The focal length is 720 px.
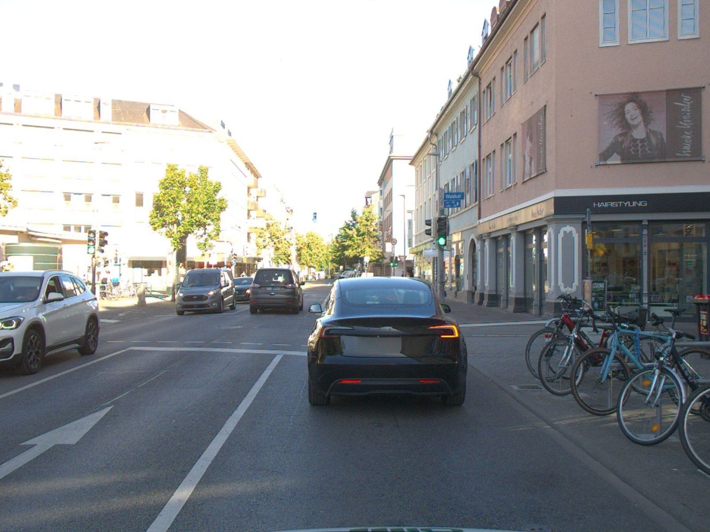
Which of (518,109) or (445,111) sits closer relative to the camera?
(518,109)

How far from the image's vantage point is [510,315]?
25313 mm

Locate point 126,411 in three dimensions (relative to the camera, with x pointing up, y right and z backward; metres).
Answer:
(-1.51, -2.48, -7.83)

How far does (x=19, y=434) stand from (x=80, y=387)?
3.02 meters

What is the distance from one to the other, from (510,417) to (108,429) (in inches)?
163

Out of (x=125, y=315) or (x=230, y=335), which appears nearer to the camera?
(x=230, y=335)

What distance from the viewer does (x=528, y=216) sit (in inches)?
1013

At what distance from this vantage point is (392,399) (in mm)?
8319

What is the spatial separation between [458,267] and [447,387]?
3707 cm

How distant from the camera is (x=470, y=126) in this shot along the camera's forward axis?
37757 millimetres

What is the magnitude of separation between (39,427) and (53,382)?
3382mm

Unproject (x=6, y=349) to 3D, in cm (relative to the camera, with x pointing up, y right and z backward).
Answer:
(-120, -524, -1089)

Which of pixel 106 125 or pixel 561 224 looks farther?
pixel 106 125

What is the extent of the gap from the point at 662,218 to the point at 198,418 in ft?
59.2

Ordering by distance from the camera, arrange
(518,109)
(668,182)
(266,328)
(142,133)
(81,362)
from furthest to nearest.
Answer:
(142,133), (518,109), (668,182), (266,328), (81,362)

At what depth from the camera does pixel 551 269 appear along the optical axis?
22938mm

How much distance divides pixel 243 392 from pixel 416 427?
2.74 m

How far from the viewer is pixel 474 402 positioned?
7.97 meters

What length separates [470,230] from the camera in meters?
37.8

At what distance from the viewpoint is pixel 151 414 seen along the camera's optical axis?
25.5ft

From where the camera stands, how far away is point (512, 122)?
28.4 meters

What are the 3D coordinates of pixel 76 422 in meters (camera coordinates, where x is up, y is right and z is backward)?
(-1.53, -2.86, -7.43)

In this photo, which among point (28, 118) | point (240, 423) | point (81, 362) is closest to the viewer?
point (240, 423)
